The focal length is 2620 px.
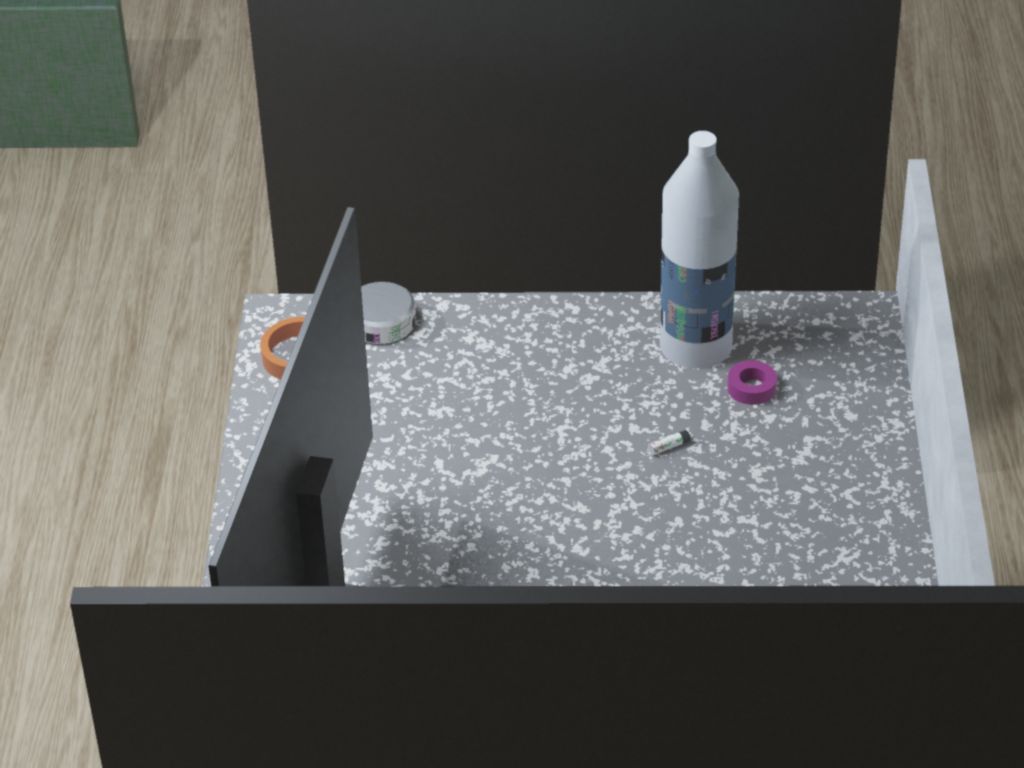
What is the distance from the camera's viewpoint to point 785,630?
87.71 inches

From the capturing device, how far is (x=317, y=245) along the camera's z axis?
12.016ft

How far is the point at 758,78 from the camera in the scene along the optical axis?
3.46 metres

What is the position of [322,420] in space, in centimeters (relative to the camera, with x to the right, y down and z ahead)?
(-19.6, 3.8, 270.2)

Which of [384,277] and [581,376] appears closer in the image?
[581,376]

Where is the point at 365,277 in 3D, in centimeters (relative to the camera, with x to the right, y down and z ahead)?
(-20.7, -15.1, 369.9)

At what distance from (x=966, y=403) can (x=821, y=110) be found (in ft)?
2.58

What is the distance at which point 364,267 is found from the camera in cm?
368.7

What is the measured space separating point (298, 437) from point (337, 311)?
0.559 feet

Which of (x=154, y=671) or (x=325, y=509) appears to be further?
(x=325, y=509)

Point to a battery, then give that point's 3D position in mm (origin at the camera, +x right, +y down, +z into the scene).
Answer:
[669,442], at (184, 68, 3050)

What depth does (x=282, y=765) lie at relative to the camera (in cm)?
235.9

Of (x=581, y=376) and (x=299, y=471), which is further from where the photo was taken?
(x=581, y=376)

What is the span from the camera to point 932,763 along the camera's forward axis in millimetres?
2340

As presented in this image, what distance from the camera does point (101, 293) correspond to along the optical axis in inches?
171.31

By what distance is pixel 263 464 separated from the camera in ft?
8.14

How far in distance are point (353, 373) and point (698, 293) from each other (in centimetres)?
48.1

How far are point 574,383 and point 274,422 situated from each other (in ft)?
2.34
